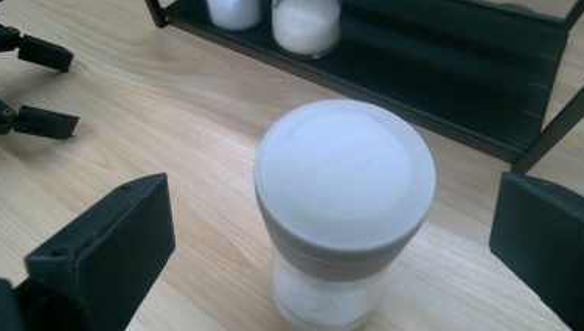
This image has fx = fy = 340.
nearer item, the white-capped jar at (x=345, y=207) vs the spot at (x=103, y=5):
The white-capped jar at (x=345, y=207).
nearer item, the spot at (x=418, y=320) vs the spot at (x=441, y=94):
The spot at (x=418, y=320).
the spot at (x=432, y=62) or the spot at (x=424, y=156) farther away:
The spot at (x=432, y=62).
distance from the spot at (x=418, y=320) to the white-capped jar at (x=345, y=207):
14.3 centimeters.
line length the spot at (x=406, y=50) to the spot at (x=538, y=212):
28.2 centimeters.
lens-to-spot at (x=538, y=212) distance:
7.7 centimeters.
